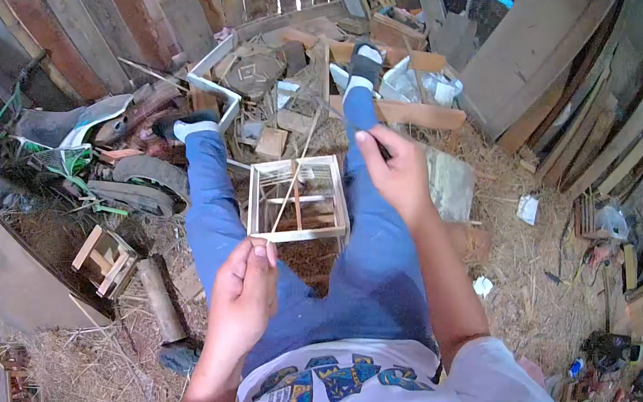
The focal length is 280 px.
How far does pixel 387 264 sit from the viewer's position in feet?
1.762

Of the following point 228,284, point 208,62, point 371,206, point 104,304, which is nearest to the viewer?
point 228,284

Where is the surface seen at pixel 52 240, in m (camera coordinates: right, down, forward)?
(-1.040, 0.152, 0.719)

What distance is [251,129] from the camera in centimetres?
109.1

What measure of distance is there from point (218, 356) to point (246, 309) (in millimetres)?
61

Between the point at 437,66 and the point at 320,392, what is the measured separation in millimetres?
1475

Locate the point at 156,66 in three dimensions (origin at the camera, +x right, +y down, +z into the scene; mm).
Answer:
(-797, -694, 1116)

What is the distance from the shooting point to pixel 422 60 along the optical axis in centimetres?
121.8

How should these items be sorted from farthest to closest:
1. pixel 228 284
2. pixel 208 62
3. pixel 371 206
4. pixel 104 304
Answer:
pixel 208 62 → pixel 104 304 → pixel 371 206 → pixel 228 284

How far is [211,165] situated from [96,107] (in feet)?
1.279

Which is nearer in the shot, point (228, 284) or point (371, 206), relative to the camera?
point (228, 284)

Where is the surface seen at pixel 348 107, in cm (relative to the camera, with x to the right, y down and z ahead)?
(10.0, -32.5, 94.6)

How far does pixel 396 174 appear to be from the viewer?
348 mm

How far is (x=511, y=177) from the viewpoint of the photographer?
1072 mm

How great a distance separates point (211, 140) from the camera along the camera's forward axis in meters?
0.890

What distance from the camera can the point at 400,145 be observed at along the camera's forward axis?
346mm

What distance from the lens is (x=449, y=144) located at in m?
1.113

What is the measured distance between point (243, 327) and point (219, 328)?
0.081 feet

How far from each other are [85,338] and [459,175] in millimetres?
1479

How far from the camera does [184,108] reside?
108.0cm

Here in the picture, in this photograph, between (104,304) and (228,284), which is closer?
(228,284)

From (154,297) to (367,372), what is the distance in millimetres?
782
